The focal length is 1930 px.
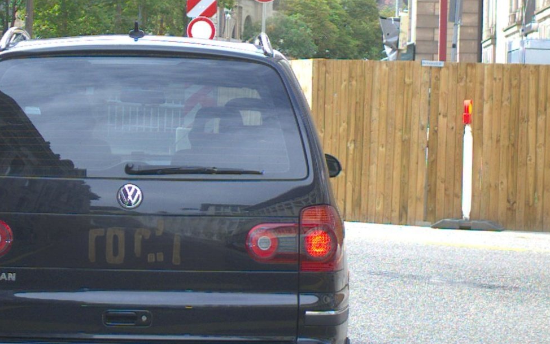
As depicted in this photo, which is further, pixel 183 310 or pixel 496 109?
pixel 496 109

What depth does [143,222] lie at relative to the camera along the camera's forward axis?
22.9 feet

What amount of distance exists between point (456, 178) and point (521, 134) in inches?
37.1

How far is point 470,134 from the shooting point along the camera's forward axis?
23503 millimetres

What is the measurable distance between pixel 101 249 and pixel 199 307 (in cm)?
41

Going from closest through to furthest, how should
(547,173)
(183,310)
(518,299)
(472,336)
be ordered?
1. (183,310)
2. (472,336)
3. (518,299)
4. (547,173)

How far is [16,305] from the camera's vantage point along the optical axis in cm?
696

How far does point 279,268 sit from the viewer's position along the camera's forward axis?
7.03m

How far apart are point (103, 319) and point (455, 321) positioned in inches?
273

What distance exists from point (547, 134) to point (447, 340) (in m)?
11.2

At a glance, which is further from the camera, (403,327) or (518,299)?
(518,299)

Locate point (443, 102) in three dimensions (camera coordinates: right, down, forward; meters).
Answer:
(2.05, -0.84, 23.61)

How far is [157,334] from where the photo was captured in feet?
23.0

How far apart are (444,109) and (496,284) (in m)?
7.46

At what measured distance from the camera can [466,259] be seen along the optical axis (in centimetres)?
1836

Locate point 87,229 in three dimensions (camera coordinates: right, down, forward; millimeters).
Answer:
(-674, 206, 6970)

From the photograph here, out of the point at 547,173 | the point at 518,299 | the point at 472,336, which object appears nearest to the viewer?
the point at 472,336

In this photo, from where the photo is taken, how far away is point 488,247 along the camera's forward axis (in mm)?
19828

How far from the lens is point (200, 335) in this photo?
7.03 meters

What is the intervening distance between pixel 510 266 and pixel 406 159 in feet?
19.6

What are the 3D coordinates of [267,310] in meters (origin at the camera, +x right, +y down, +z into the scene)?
(-0.03, 0.50, 7.02)

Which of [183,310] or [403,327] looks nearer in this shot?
[183,310]

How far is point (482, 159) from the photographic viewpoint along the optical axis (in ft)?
76.2
